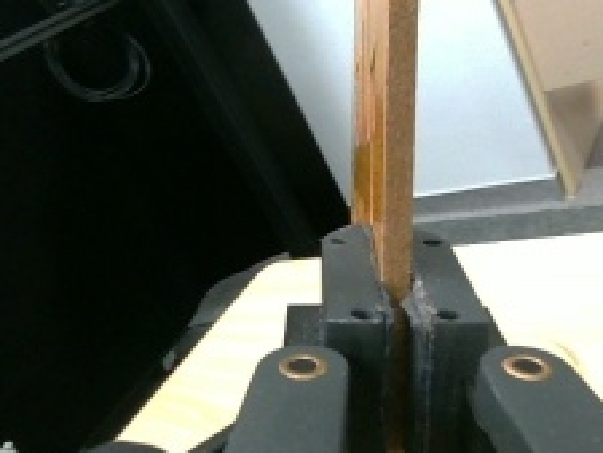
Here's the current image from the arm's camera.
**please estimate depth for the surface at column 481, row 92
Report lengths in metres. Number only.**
1.57

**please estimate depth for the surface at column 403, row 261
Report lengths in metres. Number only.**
0.08

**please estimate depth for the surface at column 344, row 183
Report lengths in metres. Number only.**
2.00

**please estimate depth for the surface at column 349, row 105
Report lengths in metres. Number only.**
1.81

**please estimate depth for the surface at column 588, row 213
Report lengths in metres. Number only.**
1.49

